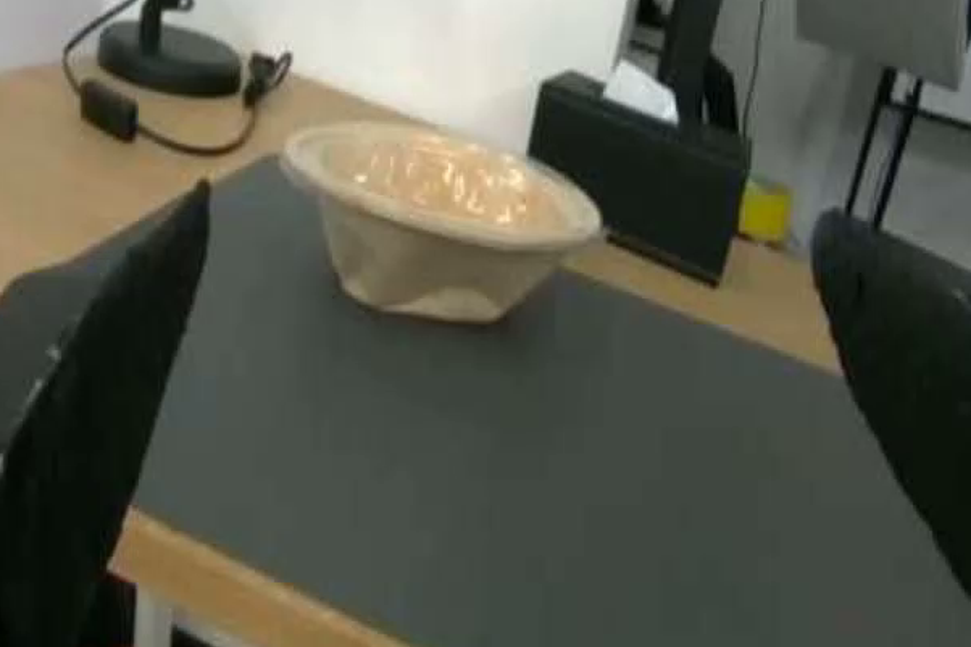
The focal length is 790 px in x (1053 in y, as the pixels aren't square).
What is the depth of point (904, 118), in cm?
207.7
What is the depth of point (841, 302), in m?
0.117
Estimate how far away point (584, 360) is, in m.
0.534
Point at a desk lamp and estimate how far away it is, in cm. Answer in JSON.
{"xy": [166, 58], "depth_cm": 78.6}
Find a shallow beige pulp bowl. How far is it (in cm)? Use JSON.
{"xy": [445, 228], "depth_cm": 45.4}
